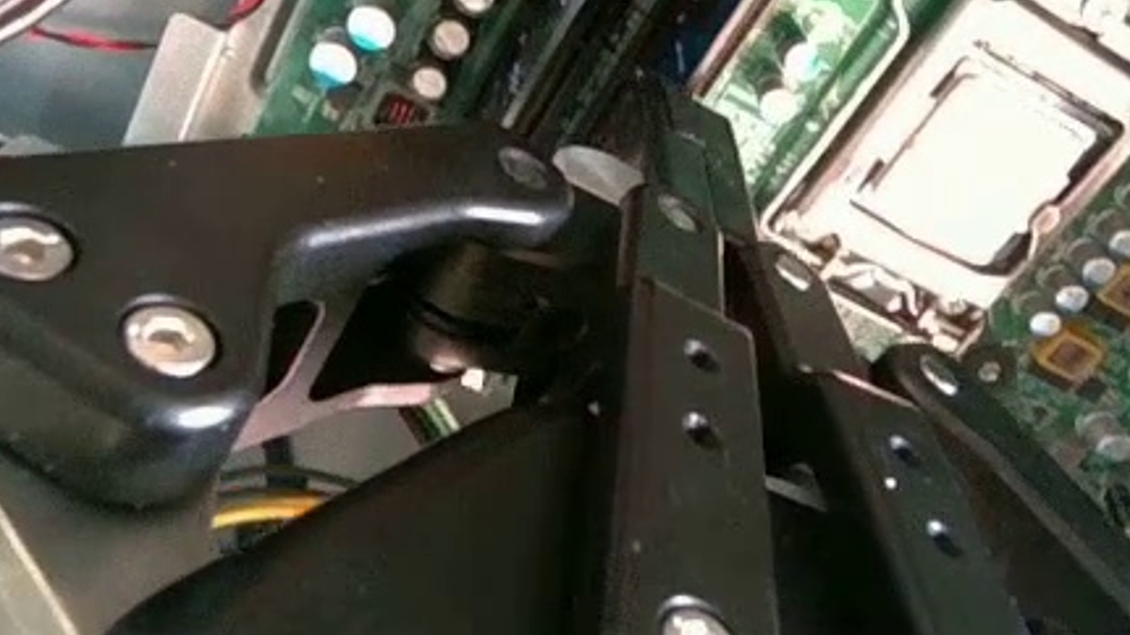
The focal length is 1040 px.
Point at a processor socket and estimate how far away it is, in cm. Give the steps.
Location: (960, 158)
Edges: (854, 282), (1078, 32)
Apparent span = √((1078 − 854)² + (282 − 32)²) = 336 px
Physical span ≈ 6.1 cm
Depth = focal length × physical span ÷ apparent span = 1040 × 6.1 ÷ 336 = 18.9 cm
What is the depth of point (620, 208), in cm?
12.6
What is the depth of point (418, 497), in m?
0.076
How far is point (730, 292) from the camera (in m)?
0.126
